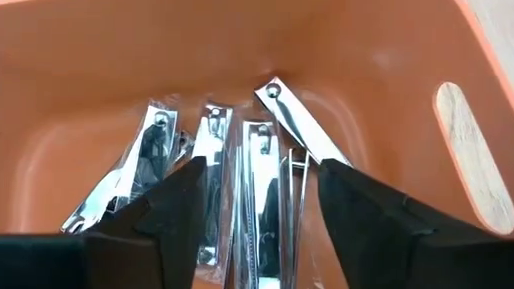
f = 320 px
Query: Which horizontal and vertical shift centers the end effector on the orange plastic tray located at column 35, row 65 in mm? Format: JSON Use signs: + is right and down.
Result: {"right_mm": -94, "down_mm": -27}
Query: Forward gap along the tool axis between gripper tips and the orange plastic tray located at column 35, row 65 in mm? Format: JSON
Result: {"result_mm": 40}
